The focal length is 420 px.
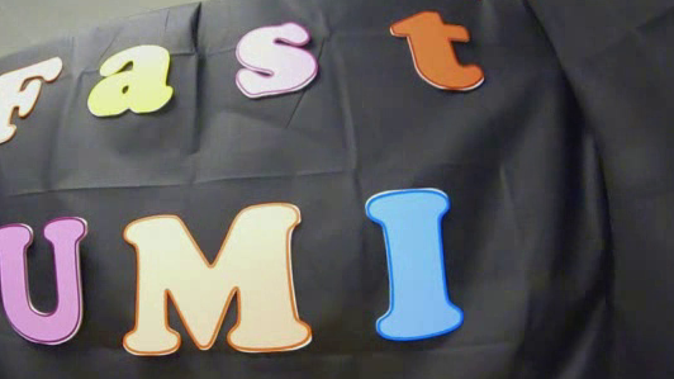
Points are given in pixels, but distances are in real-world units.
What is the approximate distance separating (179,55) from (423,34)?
2.319 ft

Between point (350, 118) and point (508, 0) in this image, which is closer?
point (350, 118)

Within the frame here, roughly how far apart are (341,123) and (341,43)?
0.998 ft

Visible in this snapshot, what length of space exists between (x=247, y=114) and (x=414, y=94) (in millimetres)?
425

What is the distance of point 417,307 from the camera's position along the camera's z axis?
785 millimetres

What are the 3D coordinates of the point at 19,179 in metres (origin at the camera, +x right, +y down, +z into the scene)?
(-0.878, -0.070, 0.902)

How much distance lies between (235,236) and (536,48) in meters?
1.047

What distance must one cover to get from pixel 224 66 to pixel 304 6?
0.350 meters

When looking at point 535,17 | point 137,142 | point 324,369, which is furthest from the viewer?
point 535,17

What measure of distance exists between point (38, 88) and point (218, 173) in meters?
0.795

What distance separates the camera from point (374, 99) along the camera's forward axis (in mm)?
999

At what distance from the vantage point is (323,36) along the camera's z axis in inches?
43.46

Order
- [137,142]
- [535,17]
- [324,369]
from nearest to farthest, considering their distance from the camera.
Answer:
[324,369], [137,142], [535,17]

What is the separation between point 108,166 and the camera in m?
0.925

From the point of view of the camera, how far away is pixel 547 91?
0.971 metres

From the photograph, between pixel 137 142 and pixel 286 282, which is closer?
pixel 286 282

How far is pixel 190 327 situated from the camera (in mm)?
755

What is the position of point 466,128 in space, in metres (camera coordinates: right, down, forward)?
(0.315, -0.170, 0.941)

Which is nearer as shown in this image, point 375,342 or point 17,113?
point 375,342

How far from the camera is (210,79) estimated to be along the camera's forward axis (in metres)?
1.063

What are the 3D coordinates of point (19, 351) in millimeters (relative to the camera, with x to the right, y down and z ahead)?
(-781, 444, 714)

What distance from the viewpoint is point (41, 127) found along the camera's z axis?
3.253 ft

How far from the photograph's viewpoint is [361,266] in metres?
0.820
